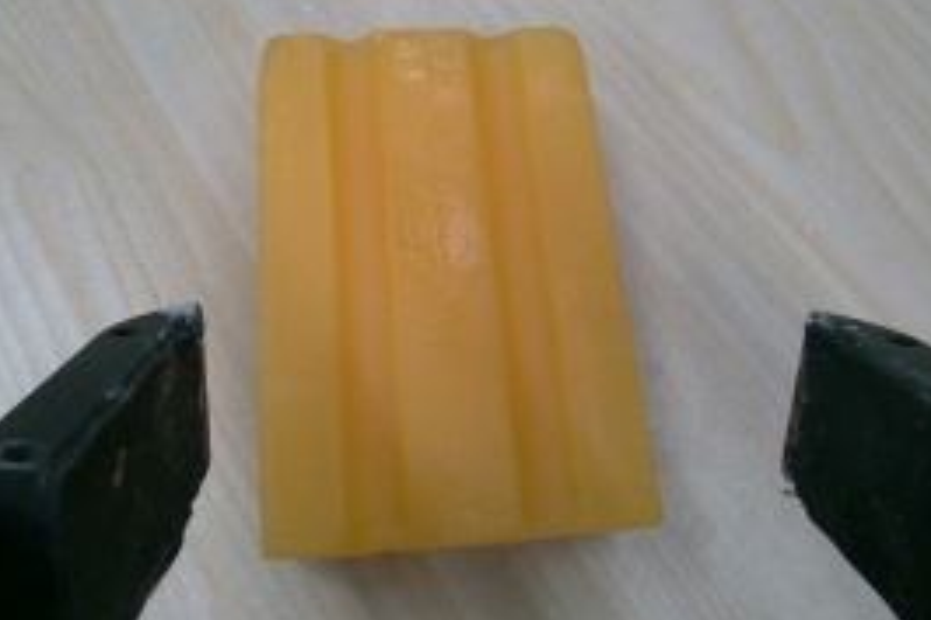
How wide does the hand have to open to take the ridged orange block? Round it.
0.07 m

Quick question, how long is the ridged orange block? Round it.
0.11 m

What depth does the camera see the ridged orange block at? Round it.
0.15 m

